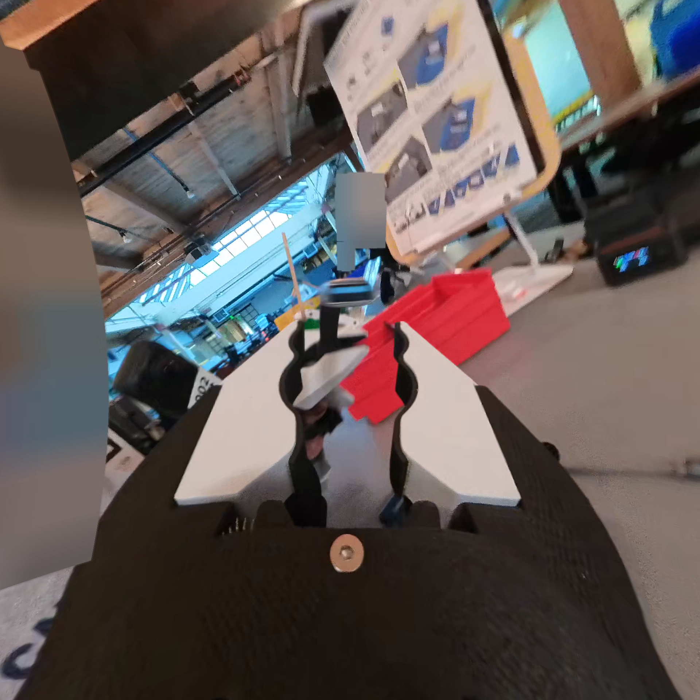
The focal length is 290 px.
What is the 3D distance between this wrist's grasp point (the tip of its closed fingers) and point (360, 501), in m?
0.272

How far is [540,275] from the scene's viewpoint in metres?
0.544

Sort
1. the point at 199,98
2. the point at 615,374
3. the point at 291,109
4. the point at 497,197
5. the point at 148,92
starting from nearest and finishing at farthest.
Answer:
1. the point at 615,374
2. the point at 497,197
3. the point at 148,92
4. the point at 199,98
5. the point at 291,109

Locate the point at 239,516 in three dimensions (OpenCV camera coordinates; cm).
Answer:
(-2.4, 3.6, 6.4)

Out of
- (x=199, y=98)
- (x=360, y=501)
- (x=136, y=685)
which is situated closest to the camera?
(x=136, y=685)

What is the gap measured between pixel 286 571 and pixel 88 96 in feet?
9.071

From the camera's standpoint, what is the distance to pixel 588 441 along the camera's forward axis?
0.241m

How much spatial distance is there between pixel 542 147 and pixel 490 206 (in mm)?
95

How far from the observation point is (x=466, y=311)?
0.433 metres

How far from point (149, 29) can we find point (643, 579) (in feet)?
9.499

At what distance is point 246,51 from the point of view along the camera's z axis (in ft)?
10.096

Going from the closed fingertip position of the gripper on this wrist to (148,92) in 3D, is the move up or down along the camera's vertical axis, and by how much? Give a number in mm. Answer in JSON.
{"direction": "up", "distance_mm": 1580}

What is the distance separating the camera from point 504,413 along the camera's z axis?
0.083 meters

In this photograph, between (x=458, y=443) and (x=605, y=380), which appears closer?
(x=458, y=443)

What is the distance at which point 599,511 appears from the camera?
19.8cm

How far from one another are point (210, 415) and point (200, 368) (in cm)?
19.5

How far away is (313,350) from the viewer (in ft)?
0.702

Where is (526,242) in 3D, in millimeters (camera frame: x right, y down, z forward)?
(322, -196, 537)

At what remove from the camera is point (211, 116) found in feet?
11.794

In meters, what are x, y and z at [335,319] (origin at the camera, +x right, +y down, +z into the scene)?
(-0.009, -0.019, 0.186)

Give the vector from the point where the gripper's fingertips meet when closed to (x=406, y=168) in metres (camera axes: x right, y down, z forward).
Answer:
(0.112, -0.346, 0.428)

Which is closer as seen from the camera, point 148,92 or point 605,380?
point 605,380

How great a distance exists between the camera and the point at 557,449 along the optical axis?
252mm

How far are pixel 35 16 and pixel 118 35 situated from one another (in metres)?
0.354

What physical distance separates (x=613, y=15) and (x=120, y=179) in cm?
477.3

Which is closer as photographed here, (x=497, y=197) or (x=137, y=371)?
(x=137, y=371)

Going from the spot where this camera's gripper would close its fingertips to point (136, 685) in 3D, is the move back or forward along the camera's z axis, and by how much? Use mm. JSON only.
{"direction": "back", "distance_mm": 116}
